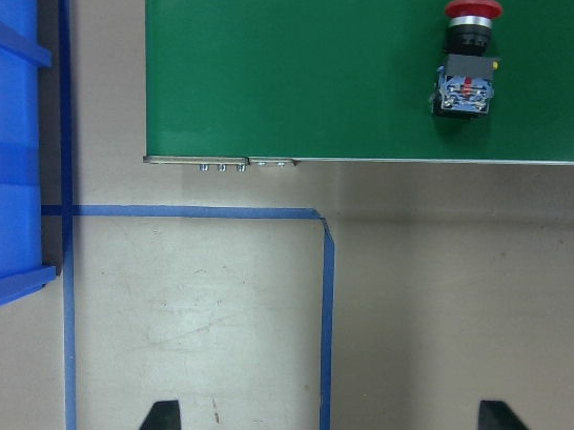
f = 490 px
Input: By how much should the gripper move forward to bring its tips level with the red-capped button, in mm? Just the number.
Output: 208
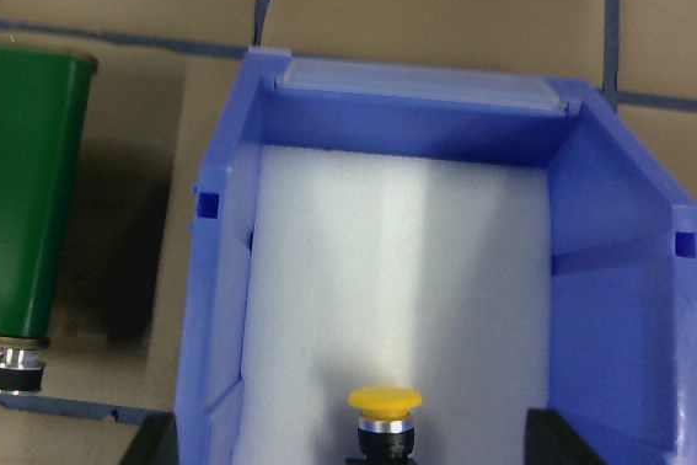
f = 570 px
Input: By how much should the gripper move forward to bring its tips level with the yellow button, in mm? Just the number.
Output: 125
